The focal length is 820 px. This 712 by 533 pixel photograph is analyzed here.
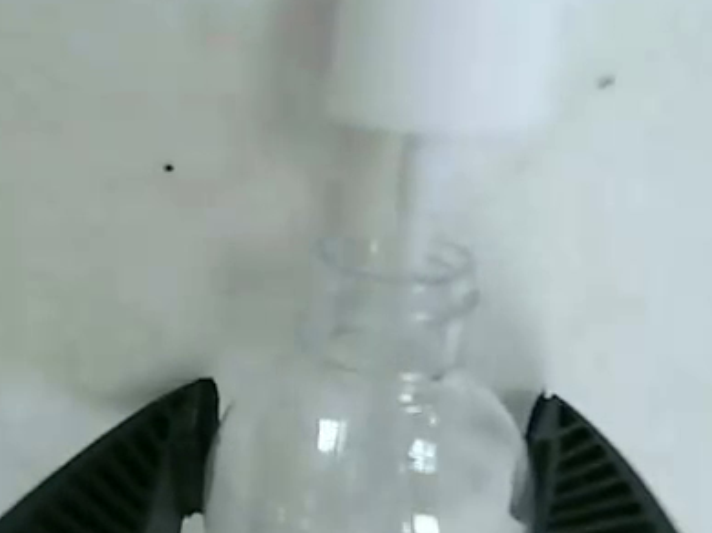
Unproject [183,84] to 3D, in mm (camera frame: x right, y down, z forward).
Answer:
(-24, -25, 115)

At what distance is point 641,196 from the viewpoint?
125 mm

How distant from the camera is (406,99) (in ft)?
0.369

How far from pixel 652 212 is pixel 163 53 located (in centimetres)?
7.4

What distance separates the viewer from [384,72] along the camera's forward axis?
112 millimetres

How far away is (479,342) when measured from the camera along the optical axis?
13.1 centimetres

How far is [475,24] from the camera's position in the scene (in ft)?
0.361

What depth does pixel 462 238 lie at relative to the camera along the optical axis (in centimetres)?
12.5

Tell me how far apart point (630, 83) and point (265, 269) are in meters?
0.057

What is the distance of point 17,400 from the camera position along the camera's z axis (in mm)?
130

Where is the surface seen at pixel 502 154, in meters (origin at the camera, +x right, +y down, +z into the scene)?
(0.021, -0.016, 0.121)

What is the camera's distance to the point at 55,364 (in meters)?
0.129

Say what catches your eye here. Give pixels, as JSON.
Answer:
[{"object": "clear plastic bottle", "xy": [358, 528]}]

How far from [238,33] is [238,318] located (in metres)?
0.043

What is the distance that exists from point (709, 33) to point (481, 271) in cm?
4.3

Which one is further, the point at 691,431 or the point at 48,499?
the point at 691,431
